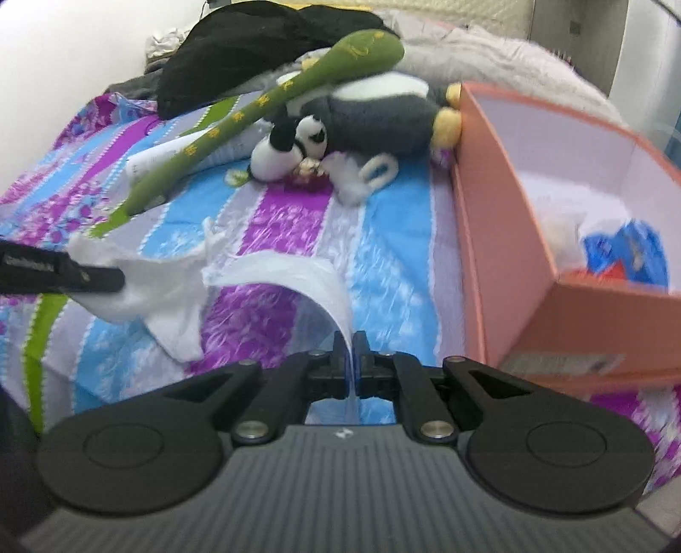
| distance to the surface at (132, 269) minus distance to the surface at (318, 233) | -12 cm |
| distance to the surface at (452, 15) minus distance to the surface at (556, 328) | 119 cm |
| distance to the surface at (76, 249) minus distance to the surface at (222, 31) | -36 cm |
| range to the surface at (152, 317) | 20 cm |
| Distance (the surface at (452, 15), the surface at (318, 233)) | 183 cm |
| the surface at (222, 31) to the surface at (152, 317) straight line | 64 cm |
